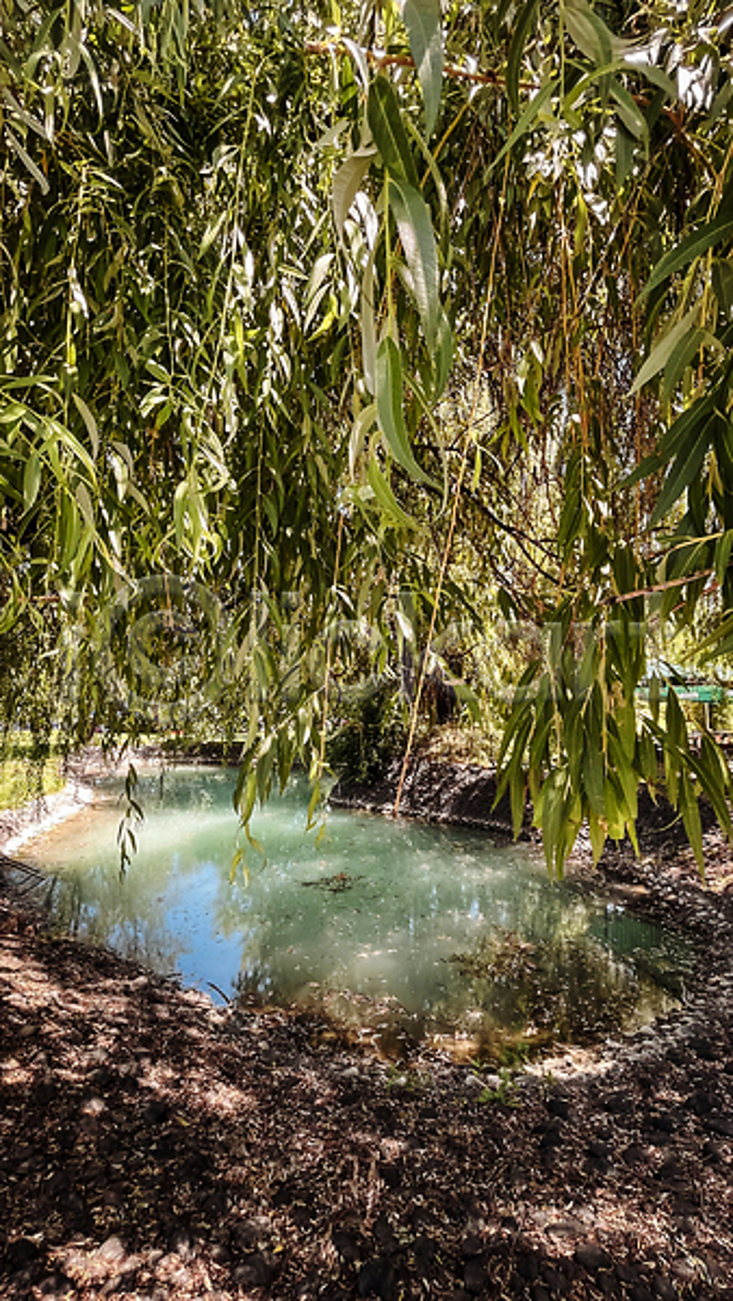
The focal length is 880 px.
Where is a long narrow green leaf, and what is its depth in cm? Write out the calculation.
Position in the image: (419, 252)
Edges: (402, 181), (434, 345)
Apparent size = √((434 − 402)² + (345 − 181)²) = 167 px
Real size ≈ 11.0 cm
Depth = focal length × real size / apparent size = 880 × 11.0 / 167 = 58.0 cm
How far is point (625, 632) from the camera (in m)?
0.74
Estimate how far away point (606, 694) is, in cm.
74.7
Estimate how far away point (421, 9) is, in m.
0.58
